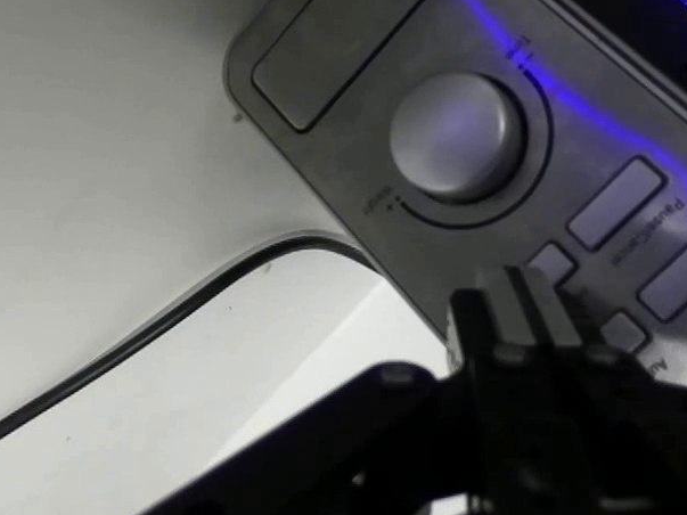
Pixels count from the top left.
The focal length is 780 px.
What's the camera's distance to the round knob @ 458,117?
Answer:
Looks like 19 cm.
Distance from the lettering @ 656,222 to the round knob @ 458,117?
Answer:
Around 5 cm, point to point.
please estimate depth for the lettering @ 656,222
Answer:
It's about 17 cm away.
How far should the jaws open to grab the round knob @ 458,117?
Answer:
My estimate is 3 cm.
